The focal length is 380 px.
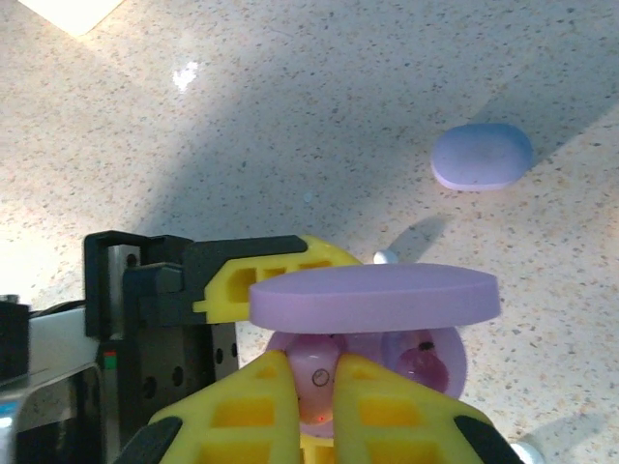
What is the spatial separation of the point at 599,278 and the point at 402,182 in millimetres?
135

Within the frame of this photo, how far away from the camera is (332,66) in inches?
11.88

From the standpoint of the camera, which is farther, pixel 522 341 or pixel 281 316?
pixel 522 341

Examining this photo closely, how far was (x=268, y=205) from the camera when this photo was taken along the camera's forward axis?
0.303 meters

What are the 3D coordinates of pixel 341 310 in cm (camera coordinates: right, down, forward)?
(0.6, 1.5, 7.6)

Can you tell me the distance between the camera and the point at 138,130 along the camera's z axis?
0.353 meters

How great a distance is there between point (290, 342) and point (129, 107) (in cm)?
34.7

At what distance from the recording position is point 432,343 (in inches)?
4.25

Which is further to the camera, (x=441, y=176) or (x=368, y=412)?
(x=441, y=176)

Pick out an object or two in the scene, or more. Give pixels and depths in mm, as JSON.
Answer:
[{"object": "purple earbud", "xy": [423, 365], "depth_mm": 107}]

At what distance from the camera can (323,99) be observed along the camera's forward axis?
30.0 cm

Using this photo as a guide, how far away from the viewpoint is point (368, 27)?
0.973ft

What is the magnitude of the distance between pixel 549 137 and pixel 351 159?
0.133 metres

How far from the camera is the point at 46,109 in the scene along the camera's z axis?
0.394 meters

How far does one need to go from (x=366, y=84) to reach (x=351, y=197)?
90 mm

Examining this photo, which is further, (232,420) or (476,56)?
(476,56)

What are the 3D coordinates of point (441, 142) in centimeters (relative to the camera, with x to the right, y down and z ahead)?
(8.4, -6.0, 24.4)

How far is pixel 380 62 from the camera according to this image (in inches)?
11.41
